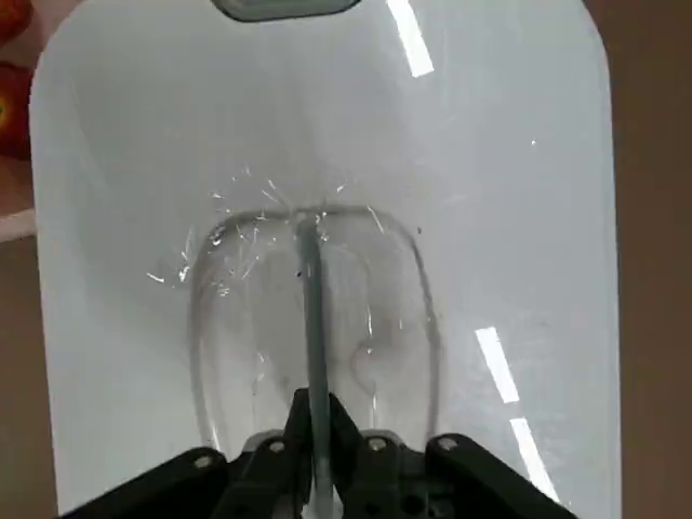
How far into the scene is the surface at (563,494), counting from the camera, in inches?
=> 7.1 inches.
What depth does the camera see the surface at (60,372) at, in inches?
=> 7.2 inches.
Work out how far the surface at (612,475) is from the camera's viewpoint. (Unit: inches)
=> 7.0 inches.
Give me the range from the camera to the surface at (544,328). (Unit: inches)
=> 6.8 inches.
